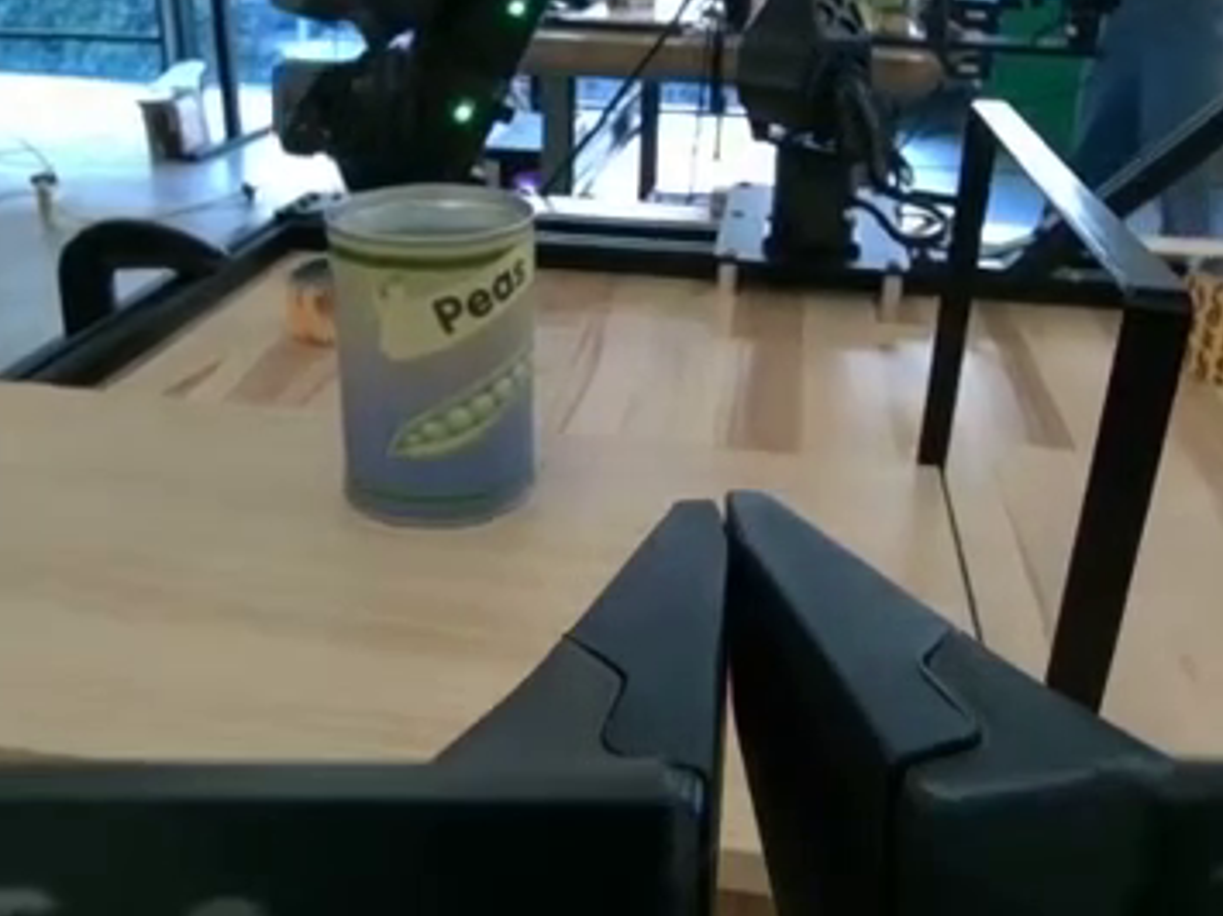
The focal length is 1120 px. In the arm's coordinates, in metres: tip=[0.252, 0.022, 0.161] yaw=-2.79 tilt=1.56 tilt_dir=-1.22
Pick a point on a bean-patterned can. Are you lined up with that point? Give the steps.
Bean-patterned can: at (432, 246)
Where the gripper would land if it went straight down: below the picture
Offset right in the picture ≈ -0.063 m
Offset up in the picture ≈ 0.224 m
Picture right, in the arm's axes = (cos(yaw), sin(yaw)) = (cos(-2.79), sin(-2.79)) = (-0.939, -0.344)
Picture up, in the arm's axes = (-sin(yaw), cos(yaw)) = (0.344, -0.939)
Move = offset right × picture right + offset up × picture up = -0.063 × (-0.939, -0.344) + 0.224 × (0.344, -0.939) = (0.136, -0.189) m
Target = tip + move = (0.252, 0.022) + (0.136, -0.189) = (0.388, -0.167) m
Length of the move = √(0.136² + (-0.189)²) = 0.233 m
Lined up (within 0.02 m)? 0.233 ≥ 0.02, so no
